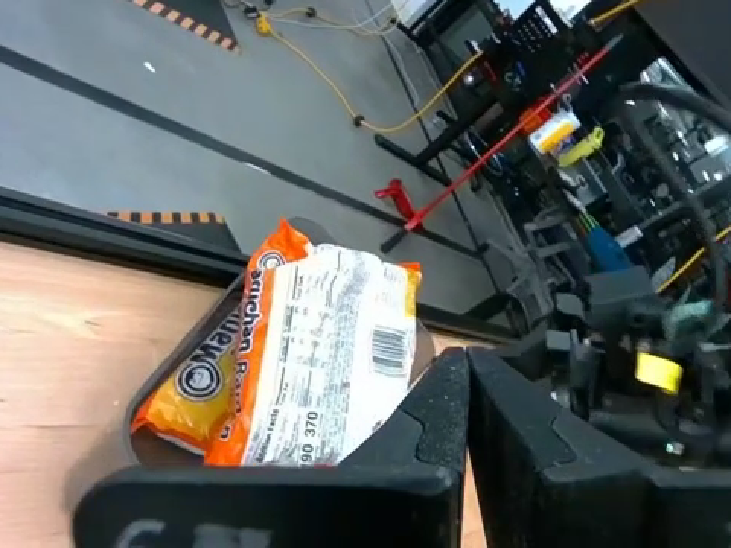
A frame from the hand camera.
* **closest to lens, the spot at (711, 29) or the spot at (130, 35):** spot at (130, 35)
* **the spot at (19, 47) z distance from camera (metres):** 1.55
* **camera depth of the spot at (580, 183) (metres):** 2.23
